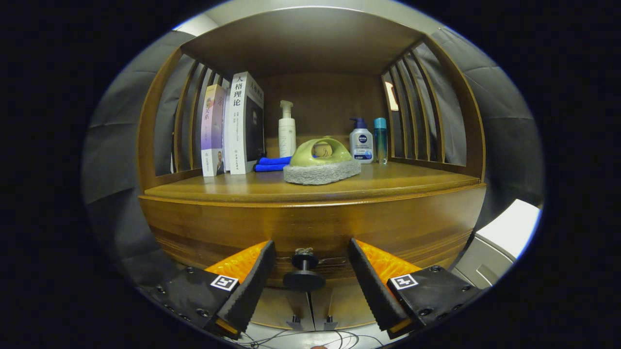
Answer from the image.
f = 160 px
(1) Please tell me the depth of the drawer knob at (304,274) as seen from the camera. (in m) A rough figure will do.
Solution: 0.11m from the camera.
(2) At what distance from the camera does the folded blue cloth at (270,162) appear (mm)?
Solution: I'd say 321mm.
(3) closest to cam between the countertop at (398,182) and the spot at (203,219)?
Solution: The spot at (203,219).
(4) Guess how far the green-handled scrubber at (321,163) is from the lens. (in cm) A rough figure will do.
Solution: I'd say 18cm.
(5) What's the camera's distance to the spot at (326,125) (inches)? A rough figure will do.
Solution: Depth: 18in.
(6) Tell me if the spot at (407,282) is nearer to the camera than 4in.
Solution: yes
